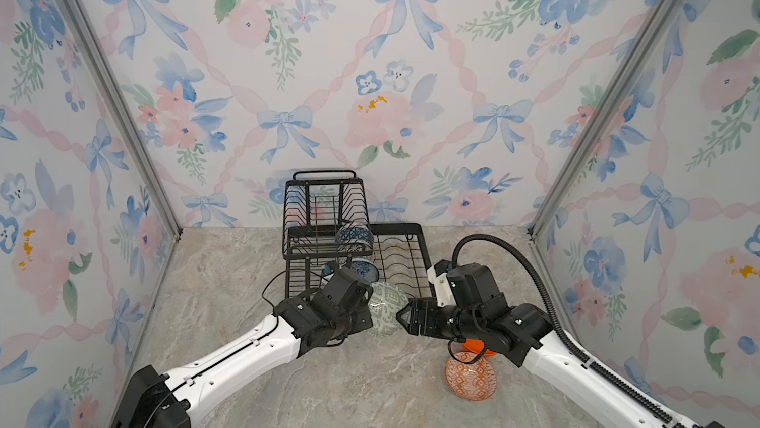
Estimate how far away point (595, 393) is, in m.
0.460
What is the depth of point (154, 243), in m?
1.143
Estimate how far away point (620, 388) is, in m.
0.455
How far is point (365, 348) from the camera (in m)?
0.967
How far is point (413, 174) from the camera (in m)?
1.101
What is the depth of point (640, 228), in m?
0.838
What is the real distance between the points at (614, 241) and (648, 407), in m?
0.622
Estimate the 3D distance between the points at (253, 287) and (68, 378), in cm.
47.4
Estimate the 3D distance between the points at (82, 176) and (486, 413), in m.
1.050
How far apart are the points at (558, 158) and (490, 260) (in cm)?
33.2
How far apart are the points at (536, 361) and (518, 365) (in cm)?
3.5
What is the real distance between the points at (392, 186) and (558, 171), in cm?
47.1
